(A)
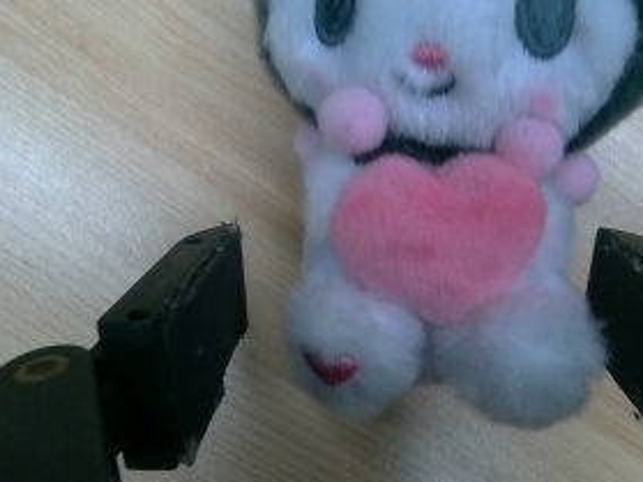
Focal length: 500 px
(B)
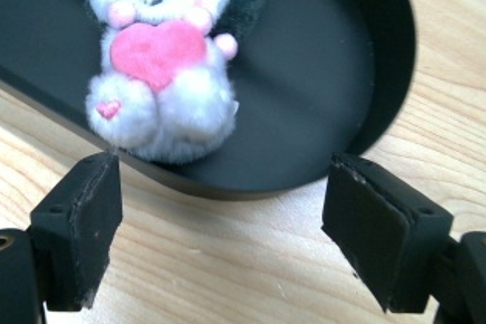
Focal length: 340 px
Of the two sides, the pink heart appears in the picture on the left.
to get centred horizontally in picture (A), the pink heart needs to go left.
